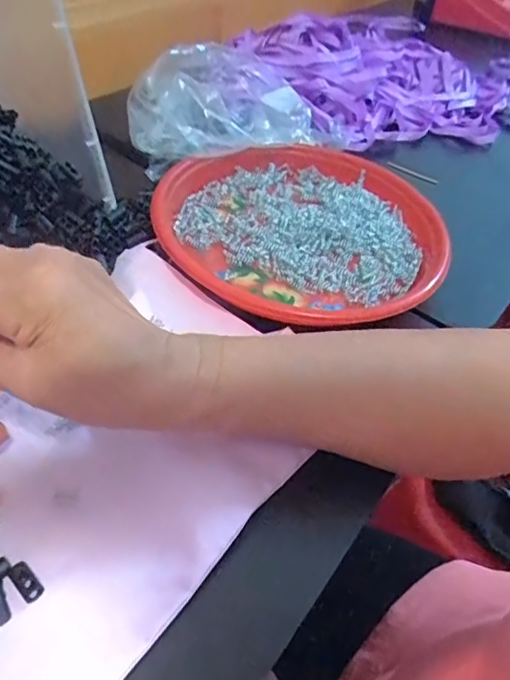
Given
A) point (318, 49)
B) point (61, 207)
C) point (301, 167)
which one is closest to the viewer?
point (61, 207)

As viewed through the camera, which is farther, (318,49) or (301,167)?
(318,49)

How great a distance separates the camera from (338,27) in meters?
0.585

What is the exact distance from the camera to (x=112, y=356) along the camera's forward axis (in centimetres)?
22.4

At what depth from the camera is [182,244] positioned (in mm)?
416

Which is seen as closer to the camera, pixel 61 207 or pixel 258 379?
pixel 258 379

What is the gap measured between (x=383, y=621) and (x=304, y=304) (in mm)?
256

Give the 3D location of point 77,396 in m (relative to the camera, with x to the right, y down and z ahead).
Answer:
(-0.076, 0.024, 0.223)

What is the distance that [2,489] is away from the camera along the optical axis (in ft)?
0.923

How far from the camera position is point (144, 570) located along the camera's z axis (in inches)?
10.19

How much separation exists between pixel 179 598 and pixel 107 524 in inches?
2.16

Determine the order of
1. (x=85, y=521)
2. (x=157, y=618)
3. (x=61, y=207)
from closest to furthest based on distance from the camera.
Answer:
1. (x=157, y=618)
2. (x=85, y=521)
3. (x=61, y=207)

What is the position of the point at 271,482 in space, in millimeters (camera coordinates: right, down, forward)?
(9, 80, 291)

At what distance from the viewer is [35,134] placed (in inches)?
16.01

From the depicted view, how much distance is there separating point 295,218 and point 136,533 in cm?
27.8

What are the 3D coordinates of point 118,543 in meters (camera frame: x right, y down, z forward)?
(-0.070, 0.105, 0.267)

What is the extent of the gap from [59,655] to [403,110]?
61.0cm

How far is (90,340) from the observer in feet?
0.721

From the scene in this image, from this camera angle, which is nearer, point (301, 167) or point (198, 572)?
point (198, 572)

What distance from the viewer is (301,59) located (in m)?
0.566

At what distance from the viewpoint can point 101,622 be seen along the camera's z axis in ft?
0.803

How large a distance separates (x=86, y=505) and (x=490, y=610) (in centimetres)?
32.2

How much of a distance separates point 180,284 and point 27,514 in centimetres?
18.2
